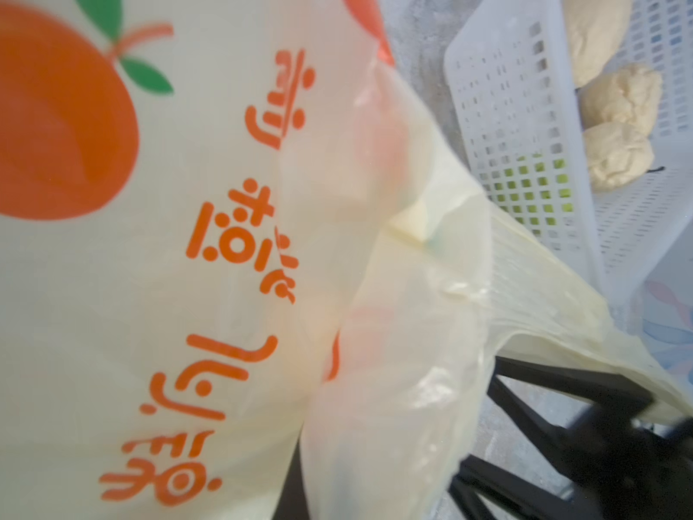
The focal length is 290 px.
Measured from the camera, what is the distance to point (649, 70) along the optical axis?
366mm

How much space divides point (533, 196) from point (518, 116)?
0.189 ft

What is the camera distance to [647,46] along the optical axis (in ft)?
1.271

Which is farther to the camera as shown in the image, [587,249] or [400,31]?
[400,31]

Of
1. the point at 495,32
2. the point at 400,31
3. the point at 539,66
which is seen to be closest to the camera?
the point at 539,66

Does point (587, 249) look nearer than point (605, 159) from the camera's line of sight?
Yes

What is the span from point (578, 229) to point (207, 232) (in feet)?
0.813

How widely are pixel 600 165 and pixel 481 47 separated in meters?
0.214

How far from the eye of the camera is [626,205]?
1.145ft

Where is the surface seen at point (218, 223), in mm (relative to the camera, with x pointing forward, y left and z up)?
(169, 78, 20)

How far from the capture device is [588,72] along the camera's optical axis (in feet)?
1.112

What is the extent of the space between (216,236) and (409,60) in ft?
0.718

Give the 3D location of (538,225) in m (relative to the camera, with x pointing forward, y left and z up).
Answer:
(0.251, -0.153, 0.026)

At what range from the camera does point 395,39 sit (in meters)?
0.252

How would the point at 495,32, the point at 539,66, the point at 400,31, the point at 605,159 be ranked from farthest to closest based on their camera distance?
the point at 605,159 → the point at 400,31 → the point at 495,32 → the point at 539,66

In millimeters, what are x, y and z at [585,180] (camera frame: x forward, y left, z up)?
(207, -154, 49)

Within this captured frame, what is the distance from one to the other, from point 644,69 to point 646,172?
109 millimetres

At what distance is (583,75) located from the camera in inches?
13.42

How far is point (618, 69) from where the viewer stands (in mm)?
380

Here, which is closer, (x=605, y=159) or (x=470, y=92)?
(x=470, y=92)

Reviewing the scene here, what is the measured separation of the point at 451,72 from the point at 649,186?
281mm

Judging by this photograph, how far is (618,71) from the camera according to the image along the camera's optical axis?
378 millimetres

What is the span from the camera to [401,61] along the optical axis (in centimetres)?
25.5
